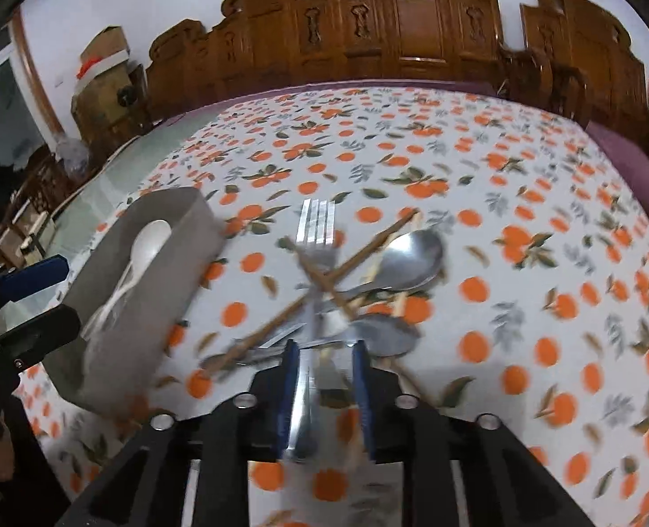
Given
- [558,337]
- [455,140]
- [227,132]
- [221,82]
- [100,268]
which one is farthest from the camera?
[221,82]

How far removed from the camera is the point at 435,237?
195mm

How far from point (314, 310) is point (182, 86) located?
6.081 ft

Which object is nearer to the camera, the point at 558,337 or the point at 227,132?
the point at 558,337

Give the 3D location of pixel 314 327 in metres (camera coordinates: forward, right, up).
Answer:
(0.173, -0.007, -0.041)

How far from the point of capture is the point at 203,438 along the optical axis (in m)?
0.060

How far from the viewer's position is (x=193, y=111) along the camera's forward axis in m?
1.365

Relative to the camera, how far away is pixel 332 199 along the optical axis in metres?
0.255

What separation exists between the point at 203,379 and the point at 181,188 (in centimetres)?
17.0

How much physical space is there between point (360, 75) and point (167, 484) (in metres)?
1.311

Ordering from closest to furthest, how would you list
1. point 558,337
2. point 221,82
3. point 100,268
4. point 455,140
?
point 558,337 < point 100,268 < point 455,140 < point 221,82

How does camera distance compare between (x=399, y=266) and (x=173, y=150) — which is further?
(x=173, y=150)

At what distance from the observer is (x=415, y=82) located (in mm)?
853

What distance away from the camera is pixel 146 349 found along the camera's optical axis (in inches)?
6.49

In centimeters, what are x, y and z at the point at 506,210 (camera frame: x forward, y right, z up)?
(20.8, 16.5, 5.1)

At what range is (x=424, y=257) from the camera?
184 millimetres

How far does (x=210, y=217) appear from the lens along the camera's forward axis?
0.224 meters

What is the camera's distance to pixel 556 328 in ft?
0.435

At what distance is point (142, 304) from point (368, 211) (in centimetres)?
19.6

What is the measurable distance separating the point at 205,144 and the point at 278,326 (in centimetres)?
44.3

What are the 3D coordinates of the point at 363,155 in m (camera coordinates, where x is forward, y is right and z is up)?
(0.303, 0.045, 0.128)

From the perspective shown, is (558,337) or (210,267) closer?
(558,337)

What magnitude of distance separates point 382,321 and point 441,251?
7.1 centimetres
